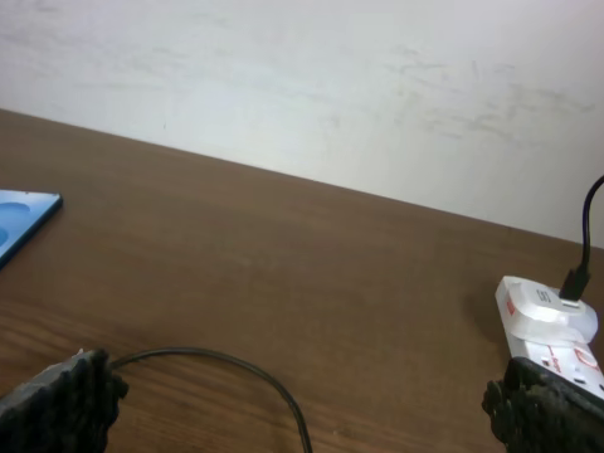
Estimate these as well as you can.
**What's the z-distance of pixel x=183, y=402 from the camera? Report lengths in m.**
0.274

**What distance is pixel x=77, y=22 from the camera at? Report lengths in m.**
0.605

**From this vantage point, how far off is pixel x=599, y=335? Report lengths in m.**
0.411

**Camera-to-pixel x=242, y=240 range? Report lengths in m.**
0.458

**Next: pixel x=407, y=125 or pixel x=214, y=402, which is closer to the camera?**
pixel x=214, y=402

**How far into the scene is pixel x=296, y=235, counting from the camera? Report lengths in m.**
0.484

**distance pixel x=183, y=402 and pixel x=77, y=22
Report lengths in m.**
0.592

